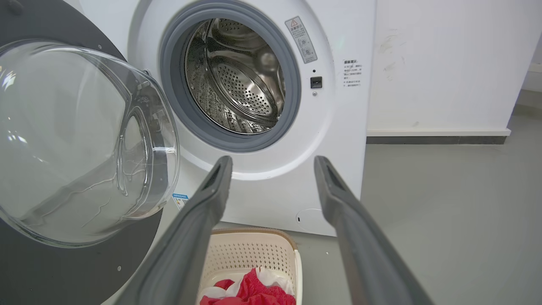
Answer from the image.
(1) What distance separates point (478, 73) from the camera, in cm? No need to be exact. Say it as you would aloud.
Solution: Seventy-seven centimetres
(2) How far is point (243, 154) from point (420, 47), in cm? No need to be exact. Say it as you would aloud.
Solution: Eighty centimetres
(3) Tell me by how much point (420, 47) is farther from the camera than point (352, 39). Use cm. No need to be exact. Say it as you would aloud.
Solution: Forty-four centimetres
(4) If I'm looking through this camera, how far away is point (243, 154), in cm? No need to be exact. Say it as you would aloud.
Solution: Fifty-six centimetres
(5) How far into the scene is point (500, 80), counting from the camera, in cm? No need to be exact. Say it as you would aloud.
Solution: Seventy-six centimetres
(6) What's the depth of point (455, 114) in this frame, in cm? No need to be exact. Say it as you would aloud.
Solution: Eighty-seven centimetres
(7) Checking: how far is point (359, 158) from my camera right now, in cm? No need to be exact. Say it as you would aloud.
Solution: Forty-five centimetres
